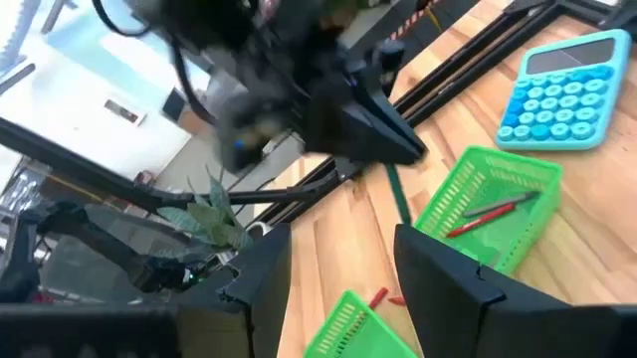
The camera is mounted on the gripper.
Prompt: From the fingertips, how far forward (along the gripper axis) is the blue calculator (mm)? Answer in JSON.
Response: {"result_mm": 280}

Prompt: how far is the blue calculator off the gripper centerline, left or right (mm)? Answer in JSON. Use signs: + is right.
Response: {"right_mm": 273}

